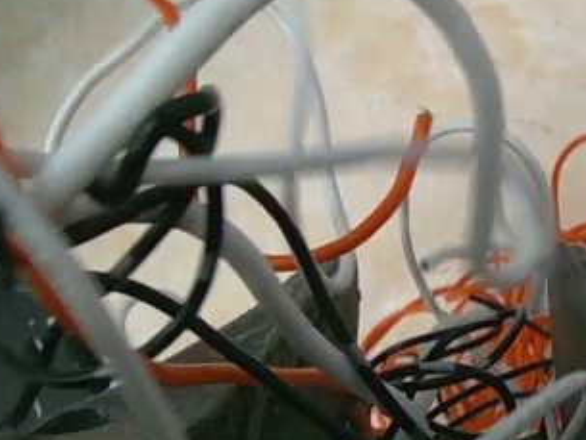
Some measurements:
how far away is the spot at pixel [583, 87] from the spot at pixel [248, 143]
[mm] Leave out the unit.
124
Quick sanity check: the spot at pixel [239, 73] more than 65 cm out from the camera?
No.
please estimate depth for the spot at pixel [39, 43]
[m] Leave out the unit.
0.401
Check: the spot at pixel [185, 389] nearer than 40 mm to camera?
No.
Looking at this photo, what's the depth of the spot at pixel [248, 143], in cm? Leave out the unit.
31.3
